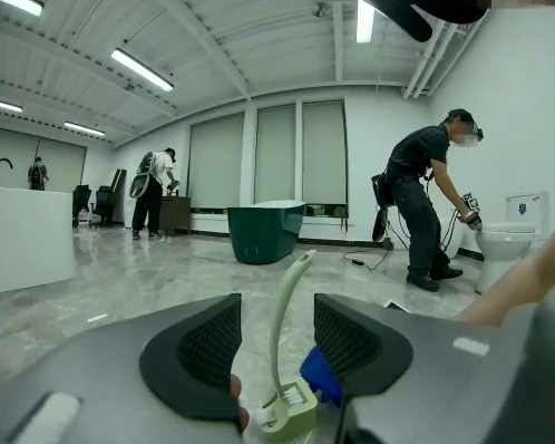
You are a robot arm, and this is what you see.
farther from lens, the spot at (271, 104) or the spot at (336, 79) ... spot at (271, 104)
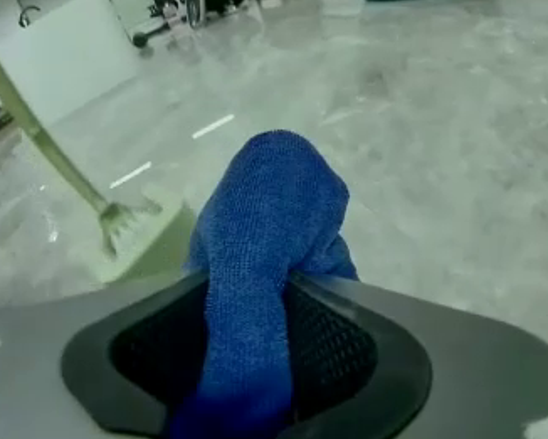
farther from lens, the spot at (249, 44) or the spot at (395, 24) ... spot at (249, 44)
